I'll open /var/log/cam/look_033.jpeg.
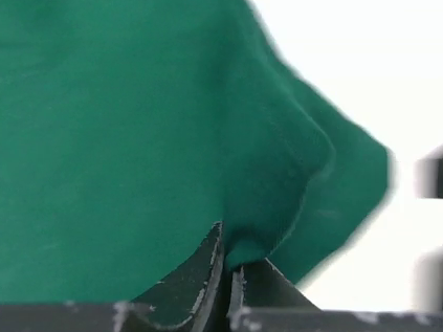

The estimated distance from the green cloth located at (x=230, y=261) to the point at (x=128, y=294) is 14.6 cm.
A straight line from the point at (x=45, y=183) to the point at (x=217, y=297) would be 20.0 cm long.
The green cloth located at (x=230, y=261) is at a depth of 10.3 cm.
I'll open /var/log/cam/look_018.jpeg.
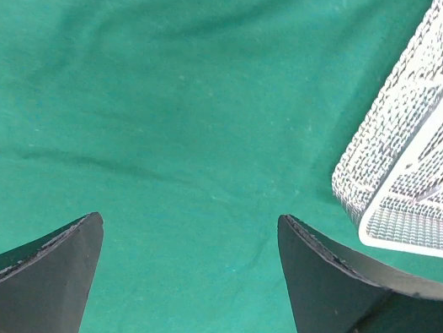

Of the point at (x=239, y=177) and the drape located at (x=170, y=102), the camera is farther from the point at (x=239, y=177).
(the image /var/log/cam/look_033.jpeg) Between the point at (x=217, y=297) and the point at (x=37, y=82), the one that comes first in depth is the point at (x=217, y=297).
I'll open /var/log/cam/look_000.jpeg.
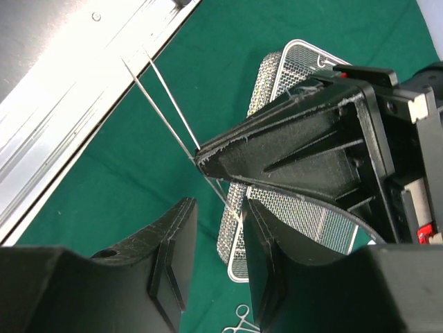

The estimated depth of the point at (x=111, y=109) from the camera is 34.6 cm.
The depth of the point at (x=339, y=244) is 51.4 cm.
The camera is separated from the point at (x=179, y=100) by 37.6 cm.
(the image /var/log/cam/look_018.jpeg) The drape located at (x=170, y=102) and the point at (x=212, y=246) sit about 15.5 cm from each other.
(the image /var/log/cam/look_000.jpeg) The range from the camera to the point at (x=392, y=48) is 54.0 cm.
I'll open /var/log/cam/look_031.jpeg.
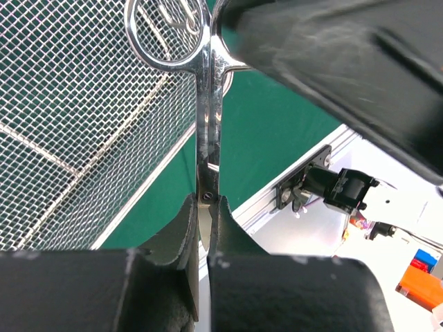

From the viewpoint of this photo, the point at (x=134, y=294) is 3.5 cm away.
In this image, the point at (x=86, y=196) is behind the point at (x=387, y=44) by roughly 18.8 cm.
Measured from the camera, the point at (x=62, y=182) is 25.0 cm away.
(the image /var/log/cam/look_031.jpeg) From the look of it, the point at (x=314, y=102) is 8.2 cm from the camera.
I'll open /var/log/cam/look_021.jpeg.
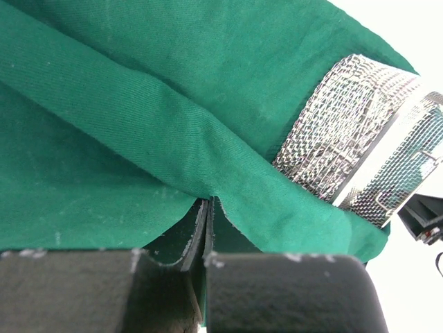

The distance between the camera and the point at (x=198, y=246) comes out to 8.1 cm.
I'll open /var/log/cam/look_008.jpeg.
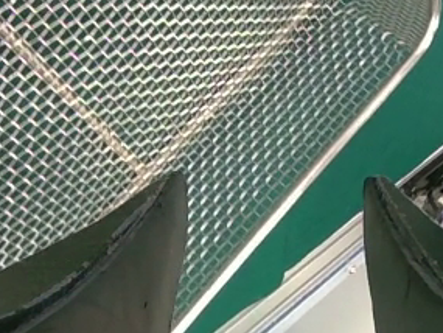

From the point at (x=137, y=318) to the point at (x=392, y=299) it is 4.3 cm.
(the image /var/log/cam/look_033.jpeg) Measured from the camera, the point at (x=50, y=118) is 25.7 cm away.
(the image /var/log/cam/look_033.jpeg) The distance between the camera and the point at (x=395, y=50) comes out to 32.4 cm.
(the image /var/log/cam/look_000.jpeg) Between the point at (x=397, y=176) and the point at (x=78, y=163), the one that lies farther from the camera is the point at (x=78, y=163).
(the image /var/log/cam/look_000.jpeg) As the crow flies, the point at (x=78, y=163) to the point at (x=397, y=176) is 33.3 cm.
